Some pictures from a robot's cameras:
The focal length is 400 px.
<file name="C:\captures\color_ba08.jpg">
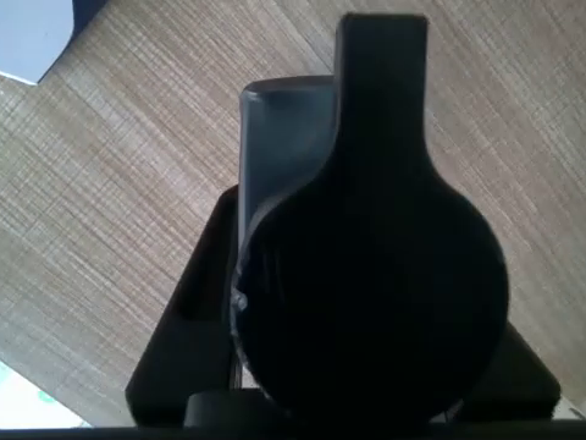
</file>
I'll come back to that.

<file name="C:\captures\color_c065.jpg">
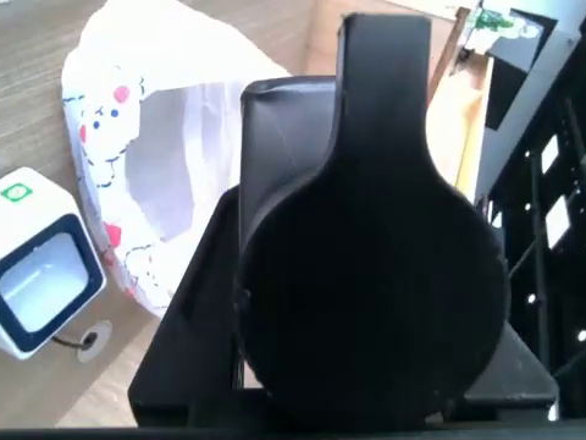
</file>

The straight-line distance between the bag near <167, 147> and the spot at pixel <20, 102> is 198 mm.
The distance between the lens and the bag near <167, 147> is 476 mm.
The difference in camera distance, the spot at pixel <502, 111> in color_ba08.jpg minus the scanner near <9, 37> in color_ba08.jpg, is 70 mm.
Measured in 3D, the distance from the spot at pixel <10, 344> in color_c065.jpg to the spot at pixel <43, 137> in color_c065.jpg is 161 mm.
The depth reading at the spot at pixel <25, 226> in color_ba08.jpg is 164 mm.
